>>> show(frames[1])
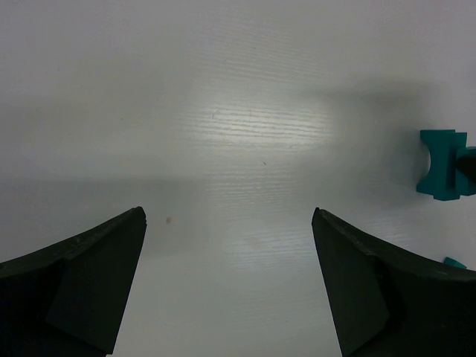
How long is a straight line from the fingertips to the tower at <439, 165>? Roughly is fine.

29 cm

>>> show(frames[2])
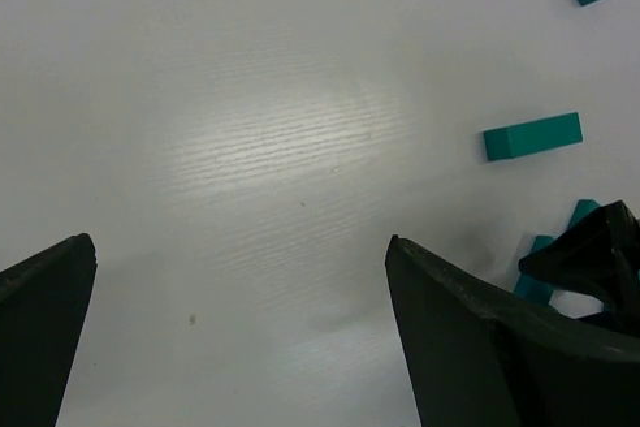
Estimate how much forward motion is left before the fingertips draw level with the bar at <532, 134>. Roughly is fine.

20 cm

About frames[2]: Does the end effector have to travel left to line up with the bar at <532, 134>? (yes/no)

No

